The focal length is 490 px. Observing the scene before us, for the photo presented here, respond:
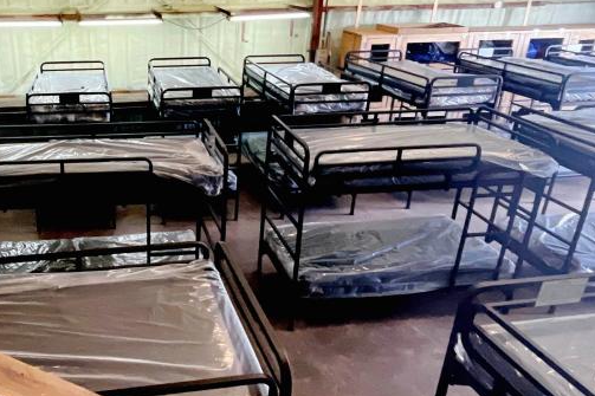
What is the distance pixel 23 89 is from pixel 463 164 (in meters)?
5.69

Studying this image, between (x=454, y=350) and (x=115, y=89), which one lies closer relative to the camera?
(x=454, y=350)

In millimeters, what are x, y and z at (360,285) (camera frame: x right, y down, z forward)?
(412, 608, 3681)

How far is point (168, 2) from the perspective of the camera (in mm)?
6315

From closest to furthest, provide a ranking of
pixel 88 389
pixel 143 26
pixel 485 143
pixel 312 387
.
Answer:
pixel 88 389 < pixel 312 387 < pixel 485 143 < pixel 143 26

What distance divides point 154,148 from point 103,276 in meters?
1.45

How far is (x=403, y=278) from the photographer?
12.5 ft

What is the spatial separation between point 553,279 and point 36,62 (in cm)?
643

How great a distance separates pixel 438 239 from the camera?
425 cm

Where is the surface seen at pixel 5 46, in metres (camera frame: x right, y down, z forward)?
(-3.87, -2.00, 5.83)

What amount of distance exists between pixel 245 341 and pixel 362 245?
216 centimetres

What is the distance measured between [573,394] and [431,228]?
2731mm

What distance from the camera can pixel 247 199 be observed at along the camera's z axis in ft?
17.6

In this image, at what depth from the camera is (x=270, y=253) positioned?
3.79 m

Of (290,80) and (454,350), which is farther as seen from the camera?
(290,80)

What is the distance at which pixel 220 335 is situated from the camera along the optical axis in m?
2.03

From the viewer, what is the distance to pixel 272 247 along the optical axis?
13.1 ft

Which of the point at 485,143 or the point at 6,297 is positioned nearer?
the point at 6,297

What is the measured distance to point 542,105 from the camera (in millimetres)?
6555

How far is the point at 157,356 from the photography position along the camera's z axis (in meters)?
1.89

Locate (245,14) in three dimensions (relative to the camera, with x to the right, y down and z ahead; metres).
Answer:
(-0.75, -2.56, 6.59)

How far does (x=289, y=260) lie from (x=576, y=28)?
252 inches

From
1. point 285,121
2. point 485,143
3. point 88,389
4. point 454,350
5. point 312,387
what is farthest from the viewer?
point 285,121
